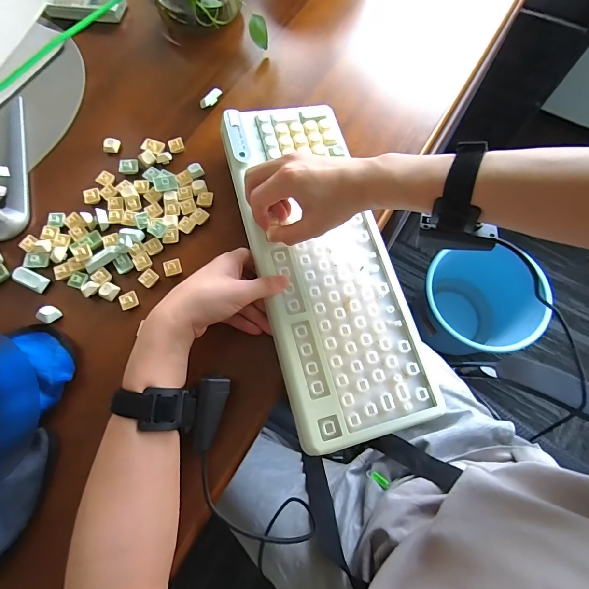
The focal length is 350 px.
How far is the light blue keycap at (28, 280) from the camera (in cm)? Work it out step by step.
Endpoints: (13, 270), (46, 288)
Real span: about 4.5 cm
Span in pixels = sqrt((46 - 13)^2 + (288 - 270)^2) = 38 px
Distance from the camera = focal length * real span / span in pixels = 350 * 4.5 / 38 = 41.4 cm
